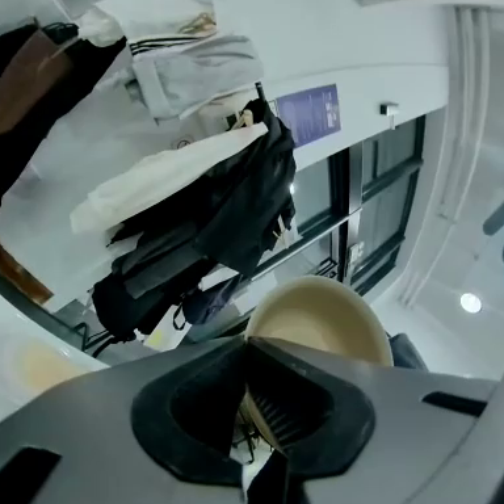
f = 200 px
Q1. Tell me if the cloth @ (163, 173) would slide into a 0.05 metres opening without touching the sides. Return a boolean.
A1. false

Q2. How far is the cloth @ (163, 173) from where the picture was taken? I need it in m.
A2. 0.485 metres

